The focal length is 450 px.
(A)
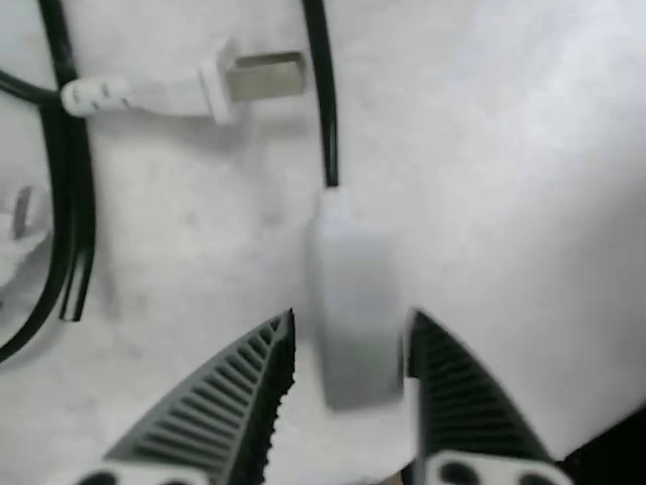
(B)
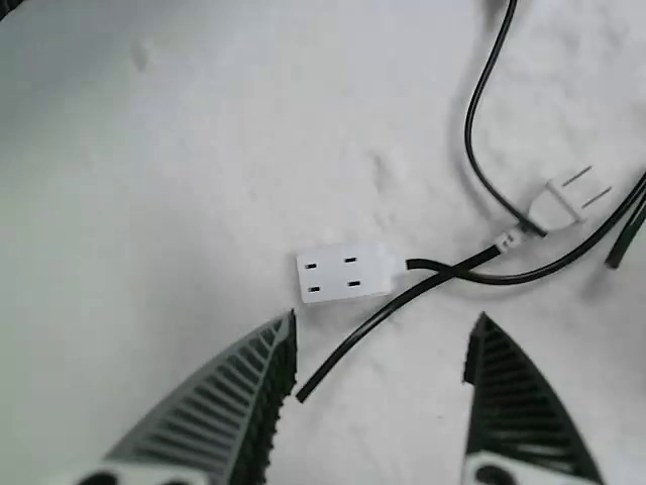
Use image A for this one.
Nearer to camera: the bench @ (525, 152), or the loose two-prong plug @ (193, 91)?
The loose two-prong plug is closest.

